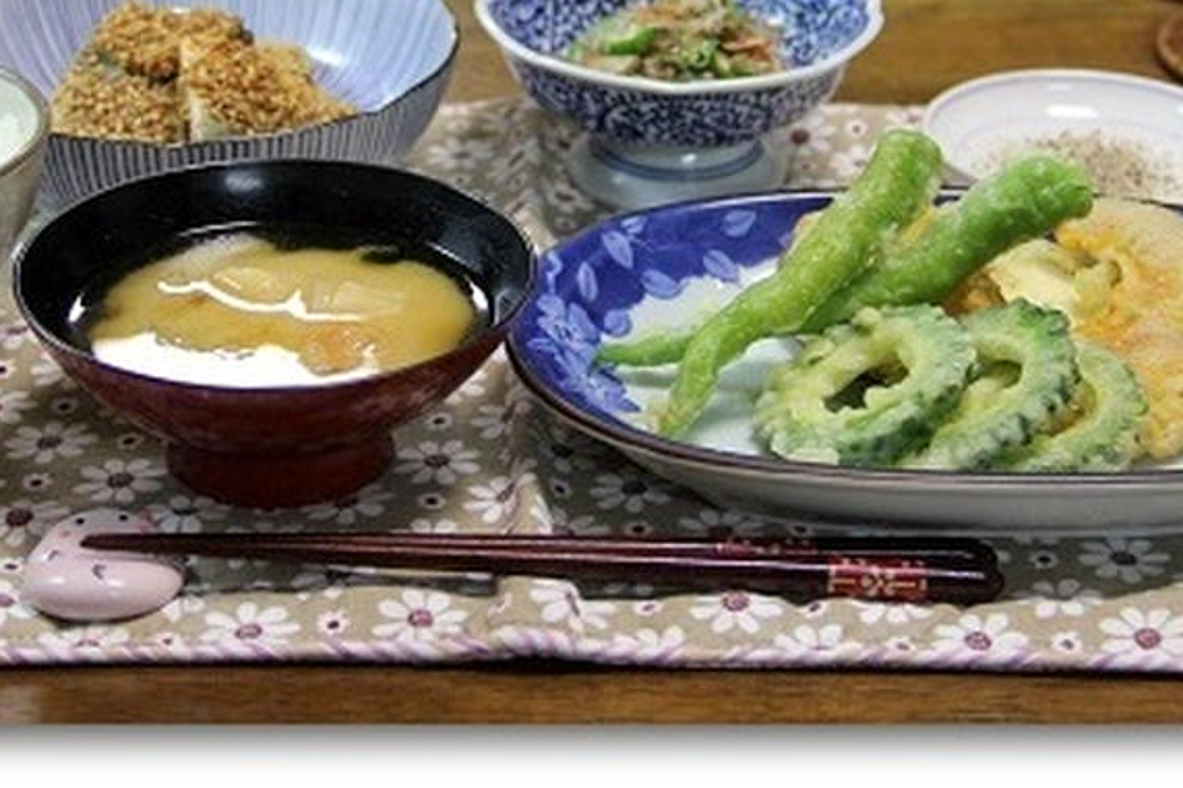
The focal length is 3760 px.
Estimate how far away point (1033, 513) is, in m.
0.851
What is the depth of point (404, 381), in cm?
84.8
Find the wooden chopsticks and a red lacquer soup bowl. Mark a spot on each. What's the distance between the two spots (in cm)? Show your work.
Wooden chopsticks: at (635, 557), depth ≈ 84.2 cm
Red lacquer soup bowl: at (271, 416), depth ≈ 84.4 cm
Difference in the image plane ≈ 8.7 cm
Depth difference = 84.4 - 84.2 = 0.2 cm
Total distance = √(difference in the image plane² + depth difference²) = √(8.7² + 0.2²) = 8.7 cm
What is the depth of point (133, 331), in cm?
88.1
